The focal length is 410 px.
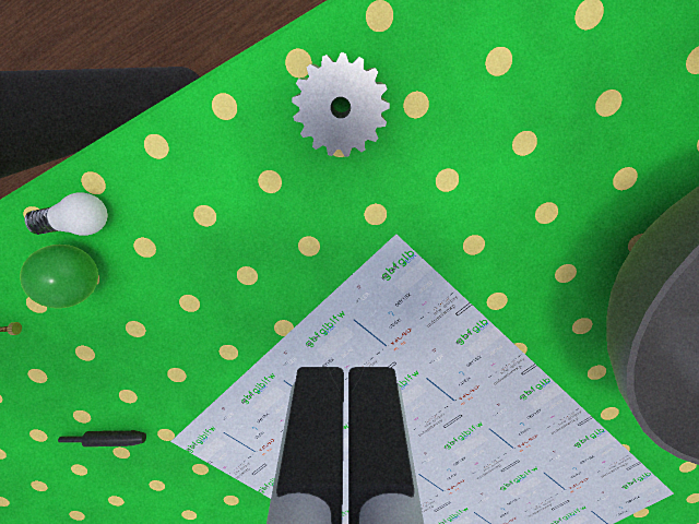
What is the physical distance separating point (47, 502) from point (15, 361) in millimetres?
136

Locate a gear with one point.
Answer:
[340,85]

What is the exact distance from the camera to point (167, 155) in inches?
7.61

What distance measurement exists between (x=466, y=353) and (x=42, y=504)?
33.3 centimetres

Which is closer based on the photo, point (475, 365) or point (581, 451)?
point (475, 365)

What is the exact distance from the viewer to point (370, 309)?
0.756 feet

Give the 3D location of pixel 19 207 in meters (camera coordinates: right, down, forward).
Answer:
(-0.165, -0.027, 0.205)

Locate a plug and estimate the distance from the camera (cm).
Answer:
(107, 438), 26.5 cm

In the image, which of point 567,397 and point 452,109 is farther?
point 567,397

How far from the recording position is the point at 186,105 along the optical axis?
0.602ft

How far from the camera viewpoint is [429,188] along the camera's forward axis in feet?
0.656

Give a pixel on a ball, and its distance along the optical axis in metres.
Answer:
[59,276], 0.190 metres

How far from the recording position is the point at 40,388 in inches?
10.10

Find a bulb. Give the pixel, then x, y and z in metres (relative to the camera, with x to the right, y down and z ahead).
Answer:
(69, 216), at (-0.127, -0.021, 0.185)

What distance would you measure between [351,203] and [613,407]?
21.8cm

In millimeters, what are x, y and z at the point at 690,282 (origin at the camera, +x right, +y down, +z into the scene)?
(182, 11, 218)

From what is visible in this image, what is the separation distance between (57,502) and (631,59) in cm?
45.2

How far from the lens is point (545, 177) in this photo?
19.8 centimetres

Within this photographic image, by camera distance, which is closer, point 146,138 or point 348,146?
point 348,146

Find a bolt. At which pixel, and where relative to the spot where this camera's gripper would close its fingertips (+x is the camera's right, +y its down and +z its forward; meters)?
[12, 329], offset (-0.188, 0.006, 0.134)

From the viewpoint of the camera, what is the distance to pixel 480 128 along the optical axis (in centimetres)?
18.8

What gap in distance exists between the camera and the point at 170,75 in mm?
688
